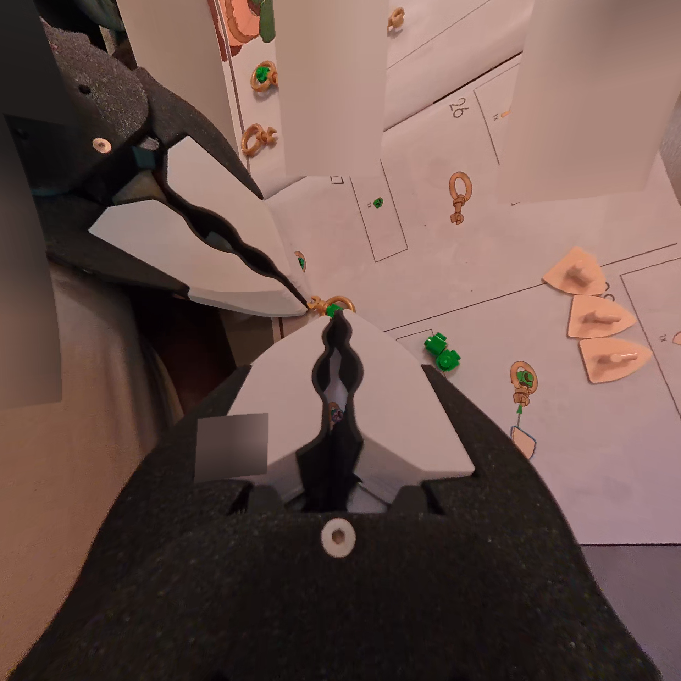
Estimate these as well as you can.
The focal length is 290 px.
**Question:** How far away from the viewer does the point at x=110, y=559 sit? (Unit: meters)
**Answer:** Estimated at 0.050 m.

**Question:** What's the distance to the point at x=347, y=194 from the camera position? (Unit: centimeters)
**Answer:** The point at x=347, y=194 sits about 15.4 cm away.

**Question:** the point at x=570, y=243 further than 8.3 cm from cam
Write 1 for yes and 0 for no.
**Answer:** 1

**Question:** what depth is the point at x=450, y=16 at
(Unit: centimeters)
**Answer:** I'd estimate 13.7 cm.

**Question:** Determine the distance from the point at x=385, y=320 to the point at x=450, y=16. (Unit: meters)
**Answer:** Approximately 0.148 m.

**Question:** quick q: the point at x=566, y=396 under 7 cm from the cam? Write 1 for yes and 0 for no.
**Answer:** 0

